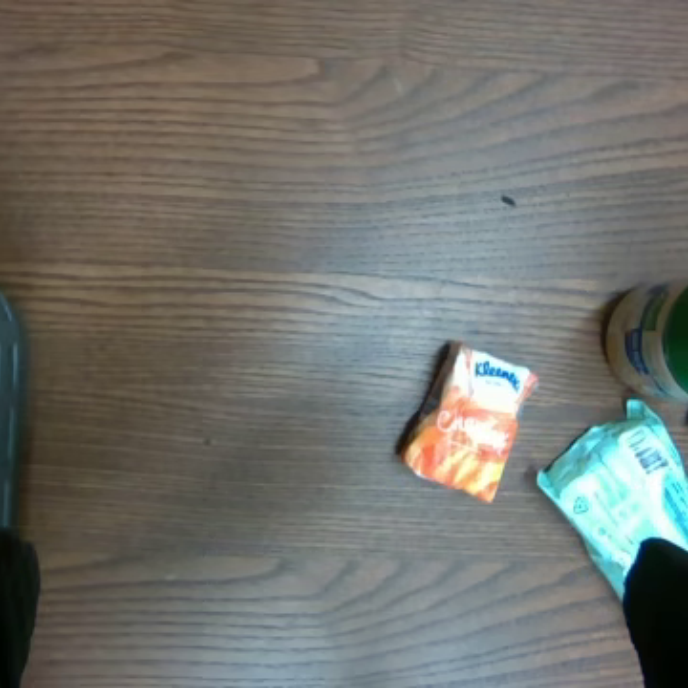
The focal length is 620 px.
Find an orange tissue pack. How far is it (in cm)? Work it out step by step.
Location: (459, 448)
Edges: (444, 484), (491, 356)
Span in the image = sqrt((491 - 444)^2 + (484 - 356)^2) = 136 px
Physical span ≈ 7.2 cm
Depth = focal length * physical span / span in the image = 620 * 7.2 / 136 = 32.8 cm
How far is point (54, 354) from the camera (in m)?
0.349
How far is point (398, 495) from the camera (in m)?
0.357
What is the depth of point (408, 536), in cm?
35.8
